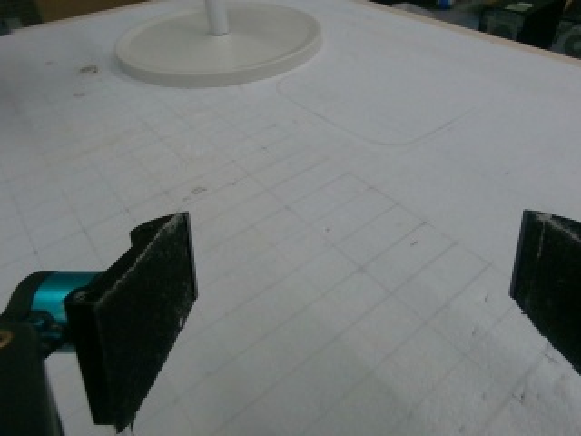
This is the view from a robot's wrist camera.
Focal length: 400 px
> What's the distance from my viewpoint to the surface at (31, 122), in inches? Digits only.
12.4
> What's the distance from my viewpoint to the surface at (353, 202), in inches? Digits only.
8.7
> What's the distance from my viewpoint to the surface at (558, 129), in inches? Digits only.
10.3
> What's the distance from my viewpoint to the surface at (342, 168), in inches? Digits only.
9.6
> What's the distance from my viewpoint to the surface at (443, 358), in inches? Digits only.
5.9
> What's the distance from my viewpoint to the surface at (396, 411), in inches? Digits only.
5.4
